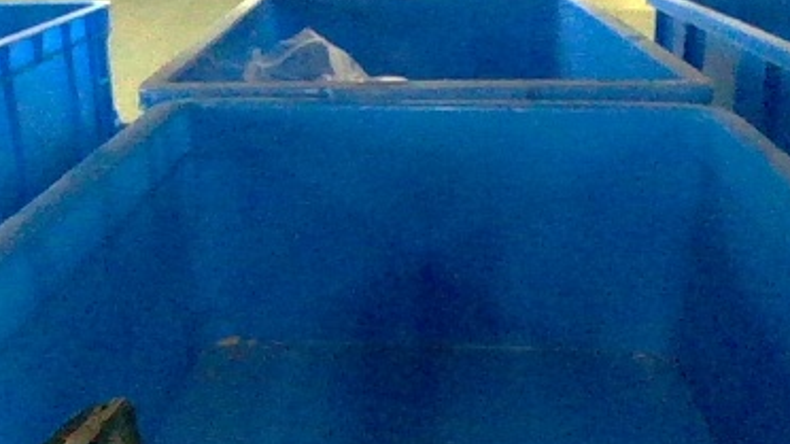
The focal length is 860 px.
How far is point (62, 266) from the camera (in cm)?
33.4
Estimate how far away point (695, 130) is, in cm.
46.4
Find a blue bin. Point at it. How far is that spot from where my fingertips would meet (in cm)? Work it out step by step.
Where the fingertips would meet: at (483, 427), depth ≈ 10.0 cm
Blue bin: at (487, 62), depth ≈ 93.5 cm
Ahead = object depth - fingertip depth = 93.5 - 10.0 = 83.5 cm
Right of the fingertips ≈ 7.6 cm
Down from the fingertips ≈ -21.0 cm
Straight-line distance = √(ahead² + right² + down²) = √(83.5² + 7.6² + (-21.0)²) = 86.4 cm
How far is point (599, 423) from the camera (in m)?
0.459
